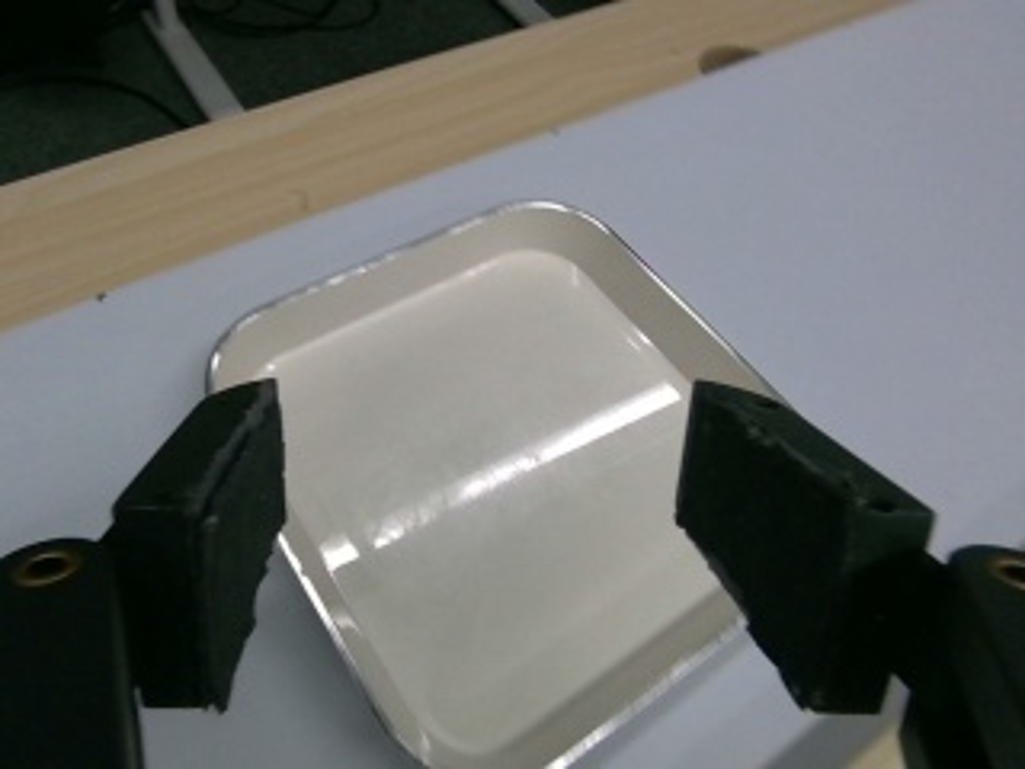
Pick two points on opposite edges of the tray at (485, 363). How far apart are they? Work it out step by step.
Actual span ≈ 16.6 cm
Edge pixels: (404, 251), (652, 692)
Apparent span = √((652 − 404)² + (692 − 251)²) = 506 px
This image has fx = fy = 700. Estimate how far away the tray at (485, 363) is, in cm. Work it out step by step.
Depth = focal length × actual span / apparent span = 700 × 16.6 / 506 = 23.0 cm
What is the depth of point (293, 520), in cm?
21.4
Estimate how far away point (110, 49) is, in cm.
103.7
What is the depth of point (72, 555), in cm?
6.8
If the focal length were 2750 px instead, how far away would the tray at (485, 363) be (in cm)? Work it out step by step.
Depth = focal length × actual span / apparent span = 2750 × 16.6 / 506 = 90.2 cm
